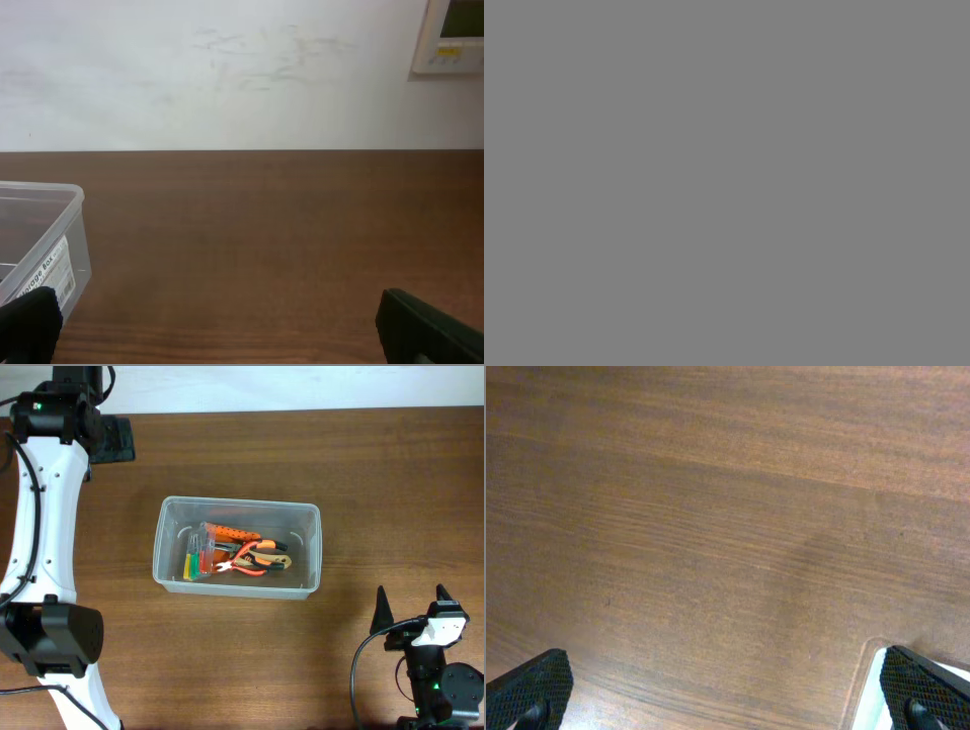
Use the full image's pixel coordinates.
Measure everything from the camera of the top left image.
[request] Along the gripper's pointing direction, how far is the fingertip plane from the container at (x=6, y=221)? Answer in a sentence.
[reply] Projected onto the approach axis, the distance from the fingertips to the container at (x=6, y=221) comes to 211 mm.
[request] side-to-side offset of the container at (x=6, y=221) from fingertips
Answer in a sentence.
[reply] The lateral move that lines the hand up with the container at (x=6, y=221) is 213 mm left.
